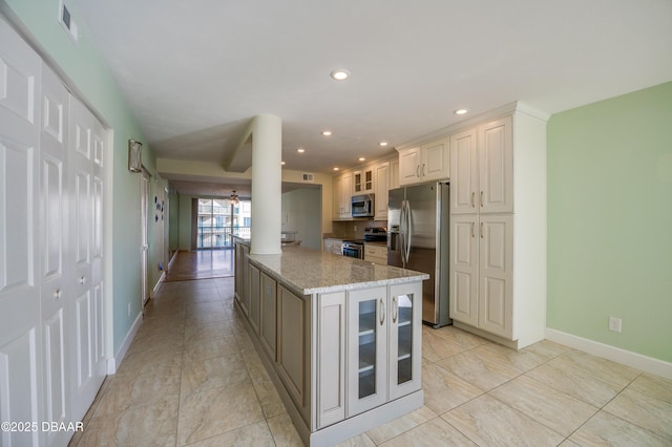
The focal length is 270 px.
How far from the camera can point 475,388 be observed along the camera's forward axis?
2092 mm

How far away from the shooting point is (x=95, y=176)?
1.95 meters

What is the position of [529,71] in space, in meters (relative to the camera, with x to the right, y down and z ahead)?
(1.49, -1.17, 2.10)

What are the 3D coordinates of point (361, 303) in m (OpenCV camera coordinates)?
(0.16, 0.51, 1.72)

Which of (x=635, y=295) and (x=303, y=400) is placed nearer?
(x=303, y=400)

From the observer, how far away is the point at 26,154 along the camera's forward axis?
44.9 inches

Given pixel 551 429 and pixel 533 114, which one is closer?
pixel 551 429

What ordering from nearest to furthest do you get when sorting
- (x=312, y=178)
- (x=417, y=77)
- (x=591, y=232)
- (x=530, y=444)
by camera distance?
(x=530, y=444) → (x=417, y=77) → (x=591, y=232) → (x=312, y=178)

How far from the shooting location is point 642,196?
2377 millimetres

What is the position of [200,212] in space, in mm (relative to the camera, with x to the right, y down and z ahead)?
(-6018, -488, 12102)

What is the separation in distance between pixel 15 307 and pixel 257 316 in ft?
5.90

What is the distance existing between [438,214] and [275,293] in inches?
86.9

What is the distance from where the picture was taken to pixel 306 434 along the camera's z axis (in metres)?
1.53

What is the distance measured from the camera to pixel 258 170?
118 inches

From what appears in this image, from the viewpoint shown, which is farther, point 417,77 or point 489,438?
point 417,77

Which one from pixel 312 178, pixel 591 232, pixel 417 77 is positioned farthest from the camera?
pixel 312 178

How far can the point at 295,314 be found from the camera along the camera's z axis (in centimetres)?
173

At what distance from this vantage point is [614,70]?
208cm

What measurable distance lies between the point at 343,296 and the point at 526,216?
232cm

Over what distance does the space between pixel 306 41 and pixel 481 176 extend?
2.29 m

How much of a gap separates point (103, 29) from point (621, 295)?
14.8 feet

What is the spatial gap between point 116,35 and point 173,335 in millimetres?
2820

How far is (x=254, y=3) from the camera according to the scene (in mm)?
1459
